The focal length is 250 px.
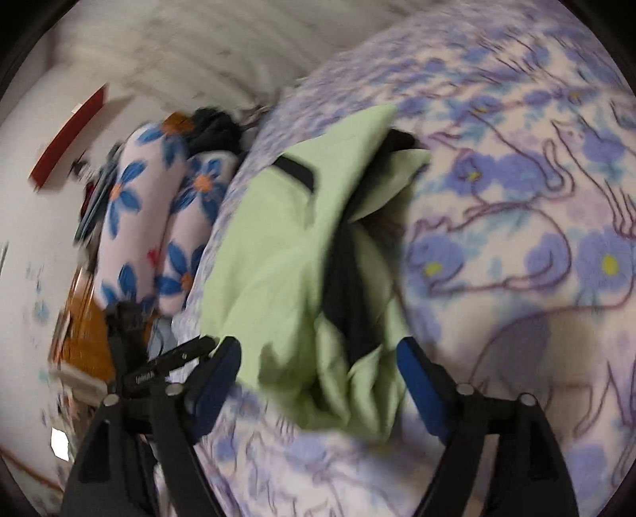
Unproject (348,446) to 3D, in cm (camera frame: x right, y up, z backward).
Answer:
(1.9, -11.3, -13.0)

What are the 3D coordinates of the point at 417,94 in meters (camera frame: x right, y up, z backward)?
(0.112, 0.202, -0.204)

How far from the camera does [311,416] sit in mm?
121

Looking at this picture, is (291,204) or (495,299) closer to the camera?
(495,299)

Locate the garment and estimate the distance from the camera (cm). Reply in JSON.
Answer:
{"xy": [286, 255], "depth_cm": 22.5}

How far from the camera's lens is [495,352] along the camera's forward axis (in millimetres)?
94

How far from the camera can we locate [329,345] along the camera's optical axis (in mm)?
127

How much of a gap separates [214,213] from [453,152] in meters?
0.704

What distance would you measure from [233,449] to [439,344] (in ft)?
0.804

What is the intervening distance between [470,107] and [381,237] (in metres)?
0.152

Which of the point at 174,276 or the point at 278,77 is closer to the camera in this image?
the point at 174,276

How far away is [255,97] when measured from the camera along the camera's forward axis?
93.4cm

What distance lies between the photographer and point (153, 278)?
0.580 metres

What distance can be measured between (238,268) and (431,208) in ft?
0.726

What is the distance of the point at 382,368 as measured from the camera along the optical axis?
0.128 metres

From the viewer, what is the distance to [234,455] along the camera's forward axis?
0.665 ft

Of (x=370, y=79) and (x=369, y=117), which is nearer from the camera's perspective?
(x=369, y=117)

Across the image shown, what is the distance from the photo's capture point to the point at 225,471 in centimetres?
19.8
